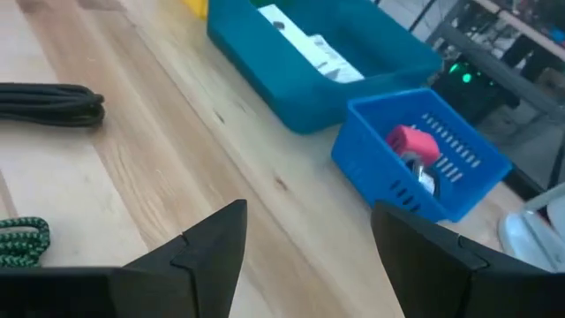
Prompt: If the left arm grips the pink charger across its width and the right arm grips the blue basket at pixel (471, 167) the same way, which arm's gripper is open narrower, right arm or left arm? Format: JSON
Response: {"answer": "left arm"}

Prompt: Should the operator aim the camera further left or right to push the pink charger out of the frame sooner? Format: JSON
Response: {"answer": "left"}

